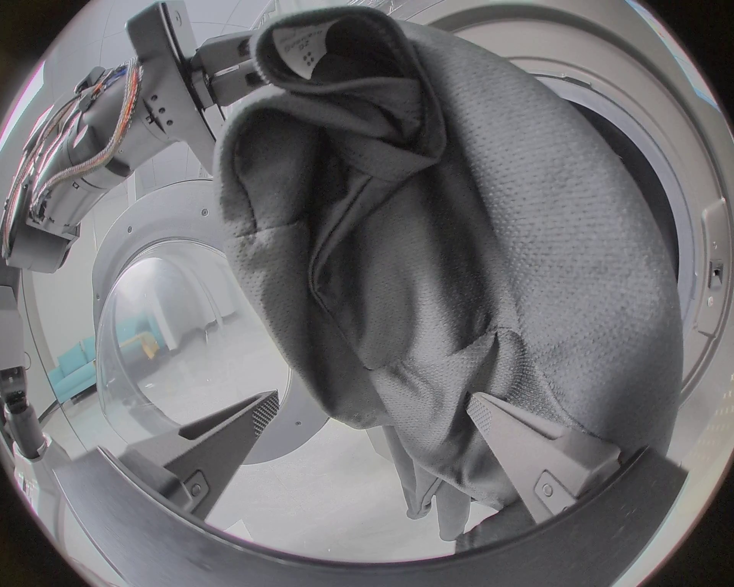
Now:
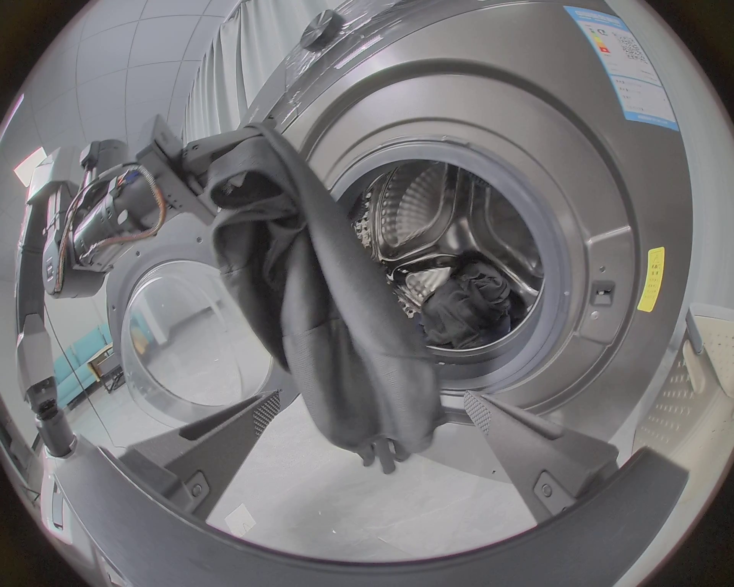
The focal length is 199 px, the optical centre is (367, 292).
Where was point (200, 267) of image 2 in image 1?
[208, 251]
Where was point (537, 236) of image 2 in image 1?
moved
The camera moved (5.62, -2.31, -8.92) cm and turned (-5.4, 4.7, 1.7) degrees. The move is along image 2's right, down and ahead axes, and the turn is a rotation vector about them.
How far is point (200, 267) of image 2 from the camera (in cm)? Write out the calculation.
Match in image 1: (208, 251)
Lens distortion: too large to triangulate
Depth by eye: about 25.9 cm
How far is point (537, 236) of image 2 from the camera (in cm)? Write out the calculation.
Match in image 1: it moved, so can't triangulate
Depth by eye: about 12.6 cm
